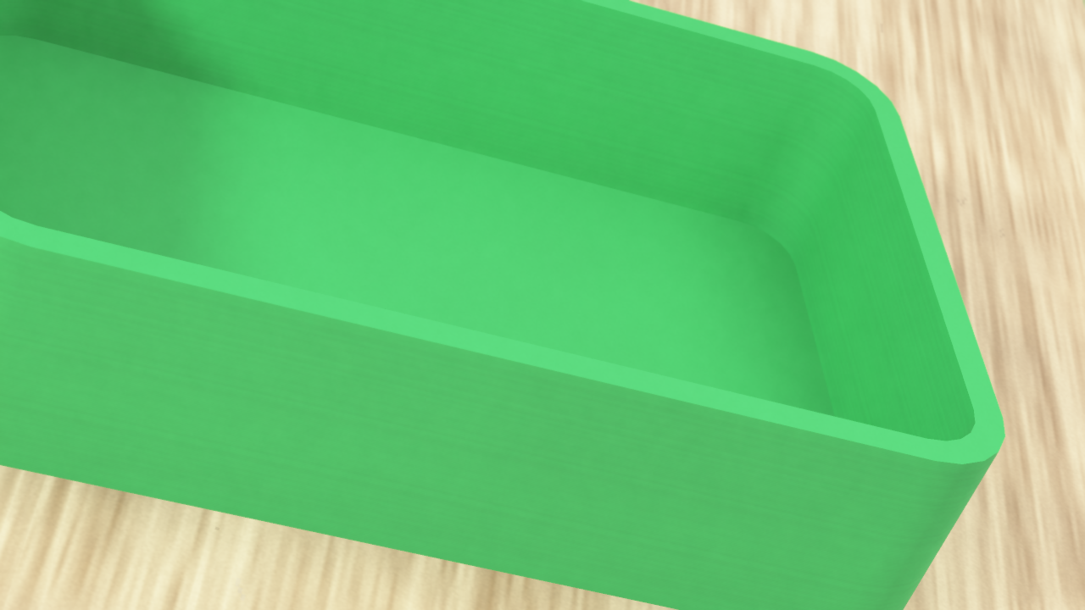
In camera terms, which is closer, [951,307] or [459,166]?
[951,307]

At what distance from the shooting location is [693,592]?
0.45 m

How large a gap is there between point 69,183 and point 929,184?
21.8cm

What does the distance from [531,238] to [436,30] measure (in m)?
0.05

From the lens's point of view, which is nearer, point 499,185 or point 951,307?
point 951,307

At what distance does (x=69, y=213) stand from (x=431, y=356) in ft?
0.31

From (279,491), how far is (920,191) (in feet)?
0.50

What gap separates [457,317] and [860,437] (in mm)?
93

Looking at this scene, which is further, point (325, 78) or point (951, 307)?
point (325, 78)

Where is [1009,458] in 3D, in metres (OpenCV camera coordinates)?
(0.095, 0.031, 0.523)

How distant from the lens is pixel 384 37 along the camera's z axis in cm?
51.8

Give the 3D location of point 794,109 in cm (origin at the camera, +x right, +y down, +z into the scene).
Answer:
(5.3, -4.1, 53.6)

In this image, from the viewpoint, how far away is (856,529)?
17.31 inches

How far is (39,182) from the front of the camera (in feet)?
1.56

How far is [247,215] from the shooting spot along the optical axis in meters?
0.49

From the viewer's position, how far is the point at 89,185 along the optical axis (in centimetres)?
47.9

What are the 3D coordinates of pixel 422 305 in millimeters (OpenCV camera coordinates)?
(-23, 0, 487)

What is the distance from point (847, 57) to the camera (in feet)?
2.10

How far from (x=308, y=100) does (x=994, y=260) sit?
165 mm

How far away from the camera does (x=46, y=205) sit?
470 millimetres

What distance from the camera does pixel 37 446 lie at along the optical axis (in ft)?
1.36
